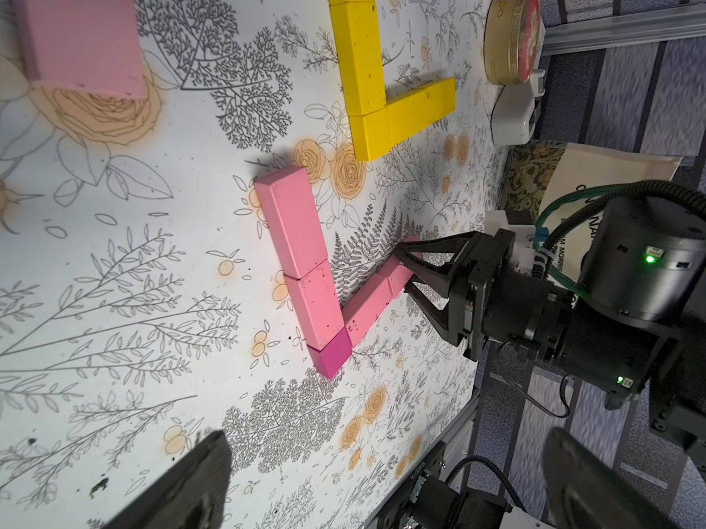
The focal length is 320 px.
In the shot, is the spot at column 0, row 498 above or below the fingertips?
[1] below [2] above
[1] below
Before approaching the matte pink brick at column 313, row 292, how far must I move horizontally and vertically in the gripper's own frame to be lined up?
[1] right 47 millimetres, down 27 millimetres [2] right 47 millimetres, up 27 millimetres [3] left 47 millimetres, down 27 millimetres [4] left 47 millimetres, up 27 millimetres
[3] left 47 millimetres, down 27 millimetres
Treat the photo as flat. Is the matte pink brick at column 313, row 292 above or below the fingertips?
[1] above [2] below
[1] above
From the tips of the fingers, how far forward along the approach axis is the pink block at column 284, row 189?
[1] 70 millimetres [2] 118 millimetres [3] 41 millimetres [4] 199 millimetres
[2] 118 millimetres
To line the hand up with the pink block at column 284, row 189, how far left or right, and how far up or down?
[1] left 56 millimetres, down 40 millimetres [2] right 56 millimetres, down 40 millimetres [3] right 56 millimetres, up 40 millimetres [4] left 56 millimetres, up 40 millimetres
[4] left 56 millimetres, up 40 millimetres
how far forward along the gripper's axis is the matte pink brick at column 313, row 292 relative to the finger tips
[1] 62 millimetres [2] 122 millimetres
[2] 122 millimetres
